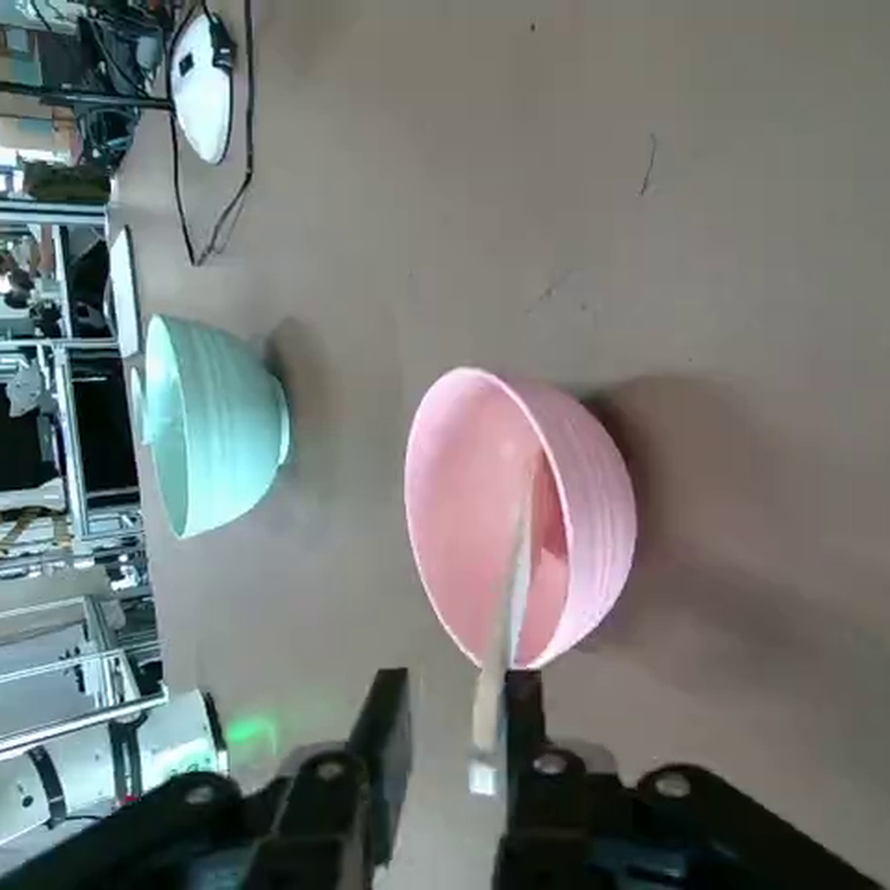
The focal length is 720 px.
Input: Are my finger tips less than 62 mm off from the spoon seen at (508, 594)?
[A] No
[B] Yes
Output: A
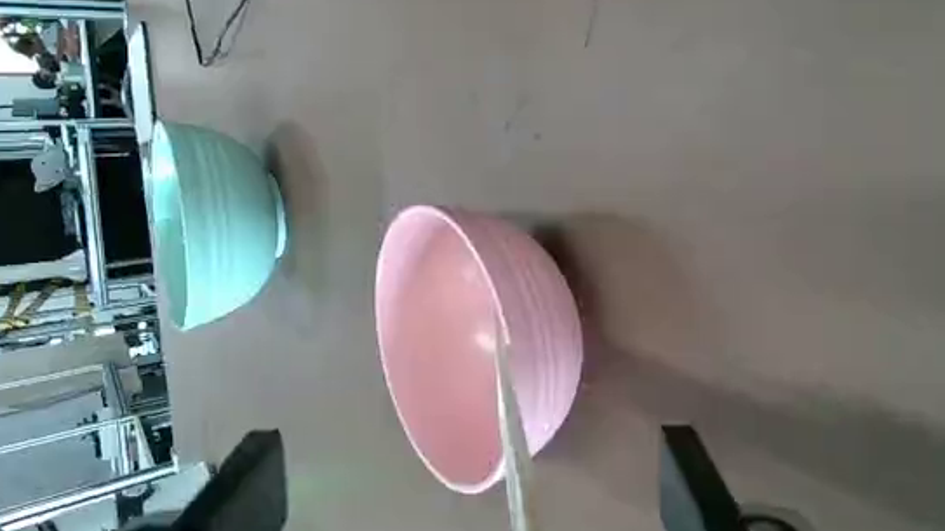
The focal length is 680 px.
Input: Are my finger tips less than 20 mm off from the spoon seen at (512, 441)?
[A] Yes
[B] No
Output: B
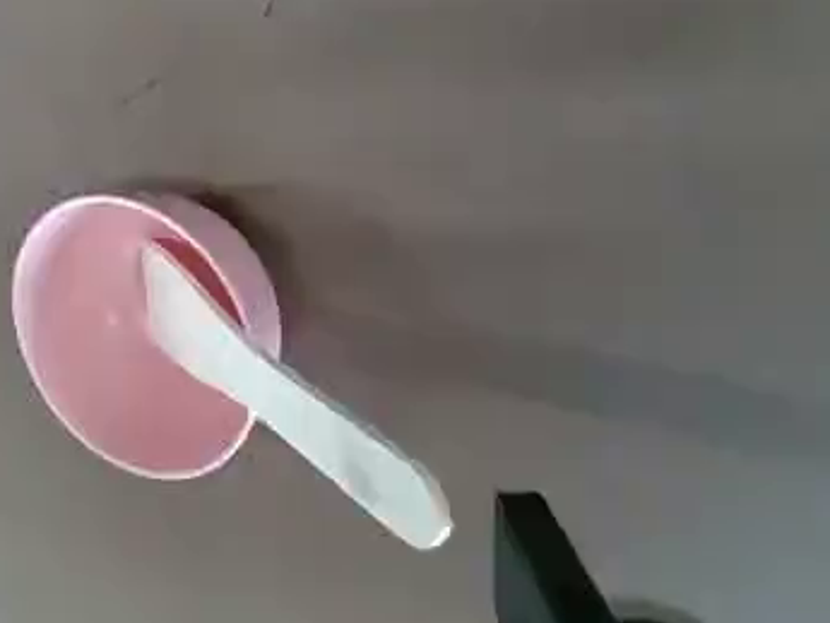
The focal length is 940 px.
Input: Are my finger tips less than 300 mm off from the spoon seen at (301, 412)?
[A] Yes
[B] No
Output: A
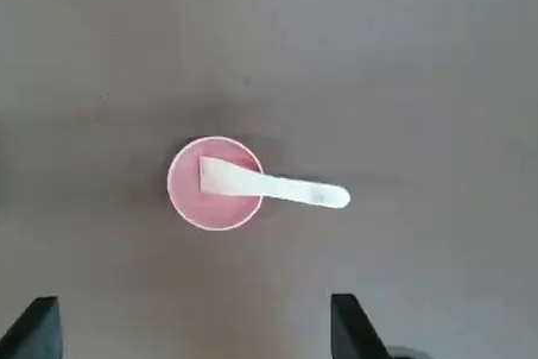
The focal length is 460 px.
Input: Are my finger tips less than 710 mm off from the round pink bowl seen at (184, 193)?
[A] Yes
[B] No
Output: A
